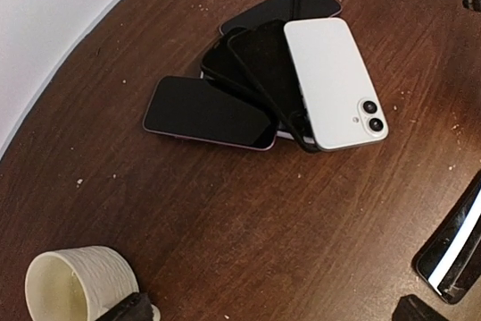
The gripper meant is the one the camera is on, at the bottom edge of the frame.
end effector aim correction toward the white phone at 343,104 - Right: 6.3 cm; up: 2.4 cm.
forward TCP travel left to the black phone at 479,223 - 15.2 cm.
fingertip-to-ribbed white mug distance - 30.8 cm.
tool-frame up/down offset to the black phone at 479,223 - Down: 8.3 cm.
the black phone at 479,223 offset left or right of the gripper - Right: 22.1 cm.
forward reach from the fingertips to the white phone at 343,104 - 20.0 cm.
